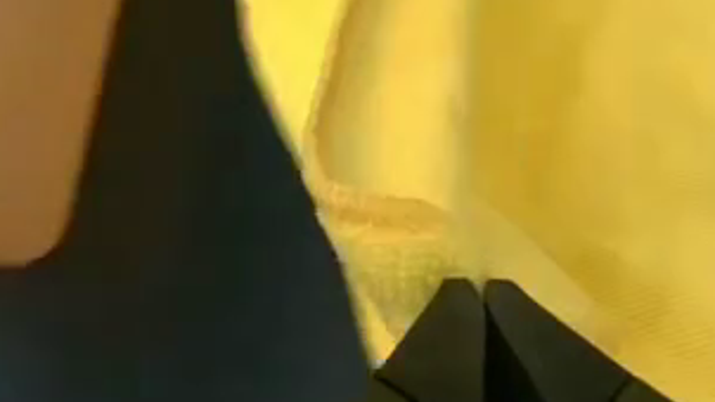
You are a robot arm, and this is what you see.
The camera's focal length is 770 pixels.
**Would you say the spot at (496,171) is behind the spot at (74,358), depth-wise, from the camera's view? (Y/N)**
N.

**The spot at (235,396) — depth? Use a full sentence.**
Along the camera's viewing axis, the spot at (235,396) is 10.4 inches out.

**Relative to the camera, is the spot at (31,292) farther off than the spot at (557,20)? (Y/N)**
Y.

